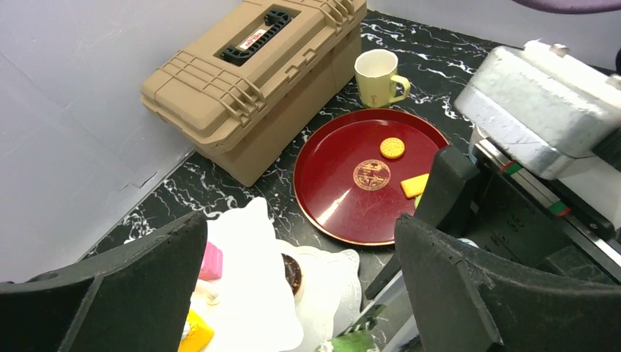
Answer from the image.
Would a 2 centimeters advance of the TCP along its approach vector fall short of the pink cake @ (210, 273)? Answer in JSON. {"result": true}
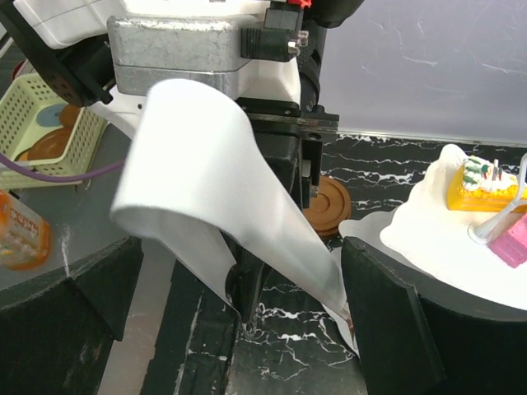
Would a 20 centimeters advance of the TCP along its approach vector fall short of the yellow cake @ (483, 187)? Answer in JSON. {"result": false}
